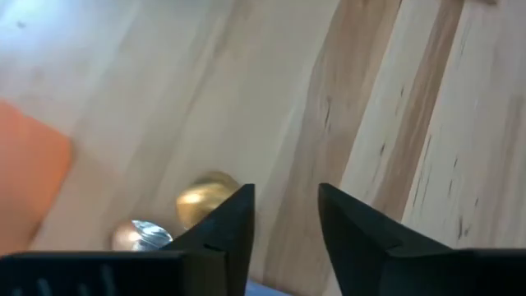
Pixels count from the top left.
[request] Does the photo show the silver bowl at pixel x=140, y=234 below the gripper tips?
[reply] yes
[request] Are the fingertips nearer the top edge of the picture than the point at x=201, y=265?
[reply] yes
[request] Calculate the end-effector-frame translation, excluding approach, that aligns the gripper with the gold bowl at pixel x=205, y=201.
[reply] left: 47 mm, down: 32 mm
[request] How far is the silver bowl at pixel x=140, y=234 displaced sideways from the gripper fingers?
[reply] left: 87 mm
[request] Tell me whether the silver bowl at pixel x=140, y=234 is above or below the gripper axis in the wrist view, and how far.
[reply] down: 50 mm
